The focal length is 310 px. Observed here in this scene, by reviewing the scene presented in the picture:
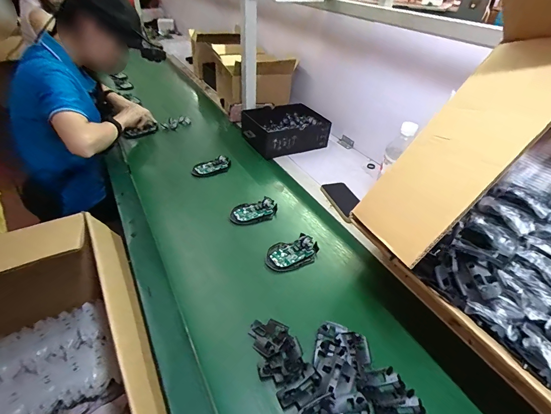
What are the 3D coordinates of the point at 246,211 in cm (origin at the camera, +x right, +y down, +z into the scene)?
(-6.9, 1.1, 72.6)

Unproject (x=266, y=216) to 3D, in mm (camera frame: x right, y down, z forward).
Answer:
(-22, 23, 728)

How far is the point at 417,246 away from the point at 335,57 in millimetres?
849

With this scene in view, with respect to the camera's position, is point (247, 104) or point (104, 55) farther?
point (247, 104)

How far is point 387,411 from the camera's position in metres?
0.417

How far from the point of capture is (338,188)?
835 millimetres

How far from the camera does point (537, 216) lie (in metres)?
0.412

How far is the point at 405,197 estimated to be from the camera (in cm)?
44.8

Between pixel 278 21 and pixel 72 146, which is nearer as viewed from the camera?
pixel 72 146

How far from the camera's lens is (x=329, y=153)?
0.980m

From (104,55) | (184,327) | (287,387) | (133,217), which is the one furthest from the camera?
(104,55)

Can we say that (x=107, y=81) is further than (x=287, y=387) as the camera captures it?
Yes

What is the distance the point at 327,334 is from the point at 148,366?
11.28 inches

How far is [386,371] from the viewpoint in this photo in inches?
18.05

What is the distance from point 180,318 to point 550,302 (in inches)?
20.49

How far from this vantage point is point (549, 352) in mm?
350

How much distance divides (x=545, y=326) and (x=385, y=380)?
215 millimetres

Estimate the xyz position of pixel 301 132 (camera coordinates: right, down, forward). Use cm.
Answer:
(8.0, -22.8, 93.7)

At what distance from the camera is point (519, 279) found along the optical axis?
403 mm

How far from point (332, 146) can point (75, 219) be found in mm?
743

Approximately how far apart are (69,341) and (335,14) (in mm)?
1164

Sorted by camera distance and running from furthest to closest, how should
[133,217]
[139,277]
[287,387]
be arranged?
[133,217], [139,277], [287,387]

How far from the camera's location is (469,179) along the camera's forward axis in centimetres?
37.4
